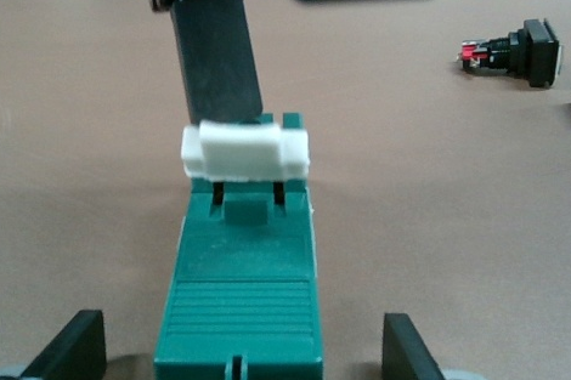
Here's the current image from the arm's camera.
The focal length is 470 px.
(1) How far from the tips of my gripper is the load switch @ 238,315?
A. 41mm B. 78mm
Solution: A. 41mm
